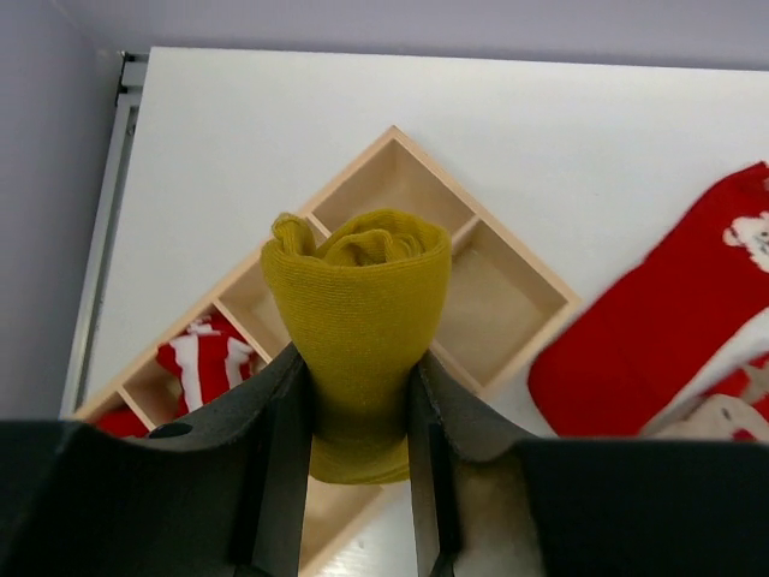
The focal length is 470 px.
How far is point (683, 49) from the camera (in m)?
0.34
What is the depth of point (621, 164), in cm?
34.2
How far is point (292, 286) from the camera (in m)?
0.11
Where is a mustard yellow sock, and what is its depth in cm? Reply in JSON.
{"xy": [358, 297], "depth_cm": 10.7}
